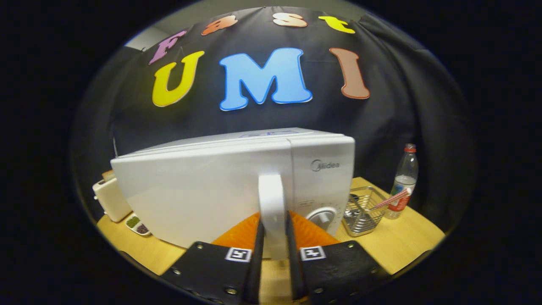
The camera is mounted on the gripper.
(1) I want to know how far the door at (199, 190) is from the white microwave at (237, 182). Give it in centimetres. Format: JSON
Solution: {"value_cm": 4.3}
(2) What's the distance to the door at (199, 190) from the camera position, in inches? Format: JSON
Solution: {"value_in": 4.7}
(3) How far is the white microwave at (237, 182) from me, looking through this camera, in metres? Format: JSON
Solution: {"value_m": 0.121}
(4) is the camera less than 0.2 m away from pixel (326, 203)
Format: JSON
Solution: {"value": true}
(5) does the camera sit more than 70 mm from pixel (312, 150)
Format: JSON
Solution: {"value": true}
